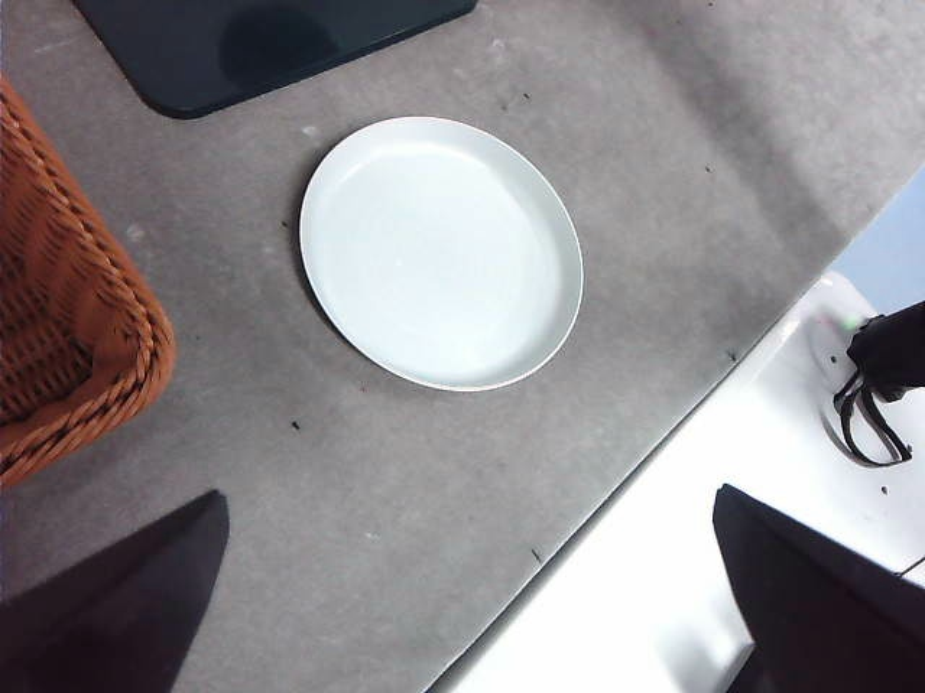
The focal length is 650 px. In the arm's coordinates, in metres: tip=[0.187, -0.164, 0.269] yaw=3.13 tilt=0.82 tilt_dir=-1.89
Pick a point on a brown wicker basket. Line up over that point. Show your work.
Brown wicker basket: pixel (88, 352)
Where the gripper would land: (325, 590)
Offset right in the image ≈ -0.127 m
Offset up in the image ≈ 0.107 m
Image right, in the arm's axes = (cos(yaw), sin(yaw)) = (cos(3.13), sin(3.13)) = (-1.000, 0.012)
Image up, in the arm's axes = (-sin(yaw), cos(yaw)) = (-0.012, -1.000)
Move = offset right · image right + offset up · image up = -0.127 · (-1.000, 0.012) + 0.107 · (-0.012, -1.000) = (0.126, -0.109) m
Goal = tip + move = (0.187, -0.164) + (0.126, -0.109) = (0.313, -0.273) m
Distance to move = √(0.126² + (-0.109)²) = 0.167 m
Lined up already (within 0.02 m)? 0.167 ≥ 0.02, so no
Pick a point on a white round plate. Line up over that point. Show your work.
White round plate: pixel (441, 253)
Where the gripper would land: (325, 590)
Offset right in the image ≈ 0.054 m
Offset up in the image ≈ 0.206 m
Image right, in the arm's axes = (cos(yaw), sin(yaw)) = (cos(3.13), sin(3.13)) = (-1.000, 0.012)
Image up, in the arm's axes = (-sin(yaw), cos(yaw)) = (-0.012, -1.000)
Move = offset right · image right + offset up · image up = 0.054 · (-1.000, 0.012) + 0.206 · (-0.012, -1.000) = (-0.056, -0.205) m
Goal = tip + move = (0.187, -0.164) + (-0.056, -0.205) = (0.131, -0.369) m
Distance to move = √((-0.056)² + (-0.205)²) = 0.213 m
Lined up already (within 0.02 m)? 0.213 ≥ 0.02, so no
